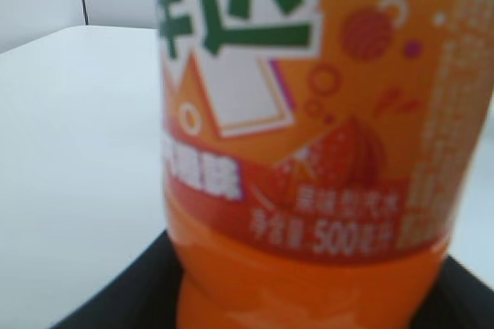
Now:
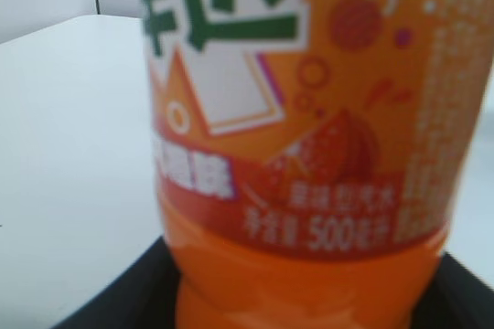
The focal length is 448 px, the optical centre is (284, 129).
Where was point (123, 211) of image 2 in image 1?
[122, 218]
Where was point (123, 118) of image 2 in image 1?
[117, 126]
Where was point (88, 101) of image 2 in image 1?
[81, 110]
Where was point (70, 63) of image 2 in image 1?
[62, 73]
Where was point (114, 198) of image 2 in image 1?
[112, 205]
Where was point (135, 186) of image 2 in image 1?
[133, 193]
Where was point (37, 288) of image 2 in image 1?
[36, 297]
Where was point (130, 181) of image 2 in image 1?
[127, 188]
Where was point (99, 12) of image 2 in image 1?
[88, 23]
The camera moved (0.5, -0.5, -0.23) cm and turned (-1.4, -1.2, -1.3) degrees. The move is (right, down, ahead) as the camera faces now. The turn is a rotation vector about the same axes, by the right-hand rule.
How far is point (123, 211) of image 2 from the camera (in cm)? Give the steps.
In image 1: (122, 218)
Lens distortion: small
Corrected for the turn = (122, 218) rotated by (1.4, 1.2, 1.3) degrees = (131, 203)
Shift in x = 131 − 123 = 8 px, too small to triangulate
Estimated depth ≈ 23.1 cm
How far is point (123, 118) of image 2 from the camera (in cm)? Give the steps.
In image 1: (117, 126)
Lens distortion: small
Corrected for the turn = (117, 126) rotated by (1.4, 1.2, 1.3) degrees = (128, 111)
Shift in y = 111 − 118 = -7 px, too small to triangulate
Estimated depth ≈ 32.5 cm
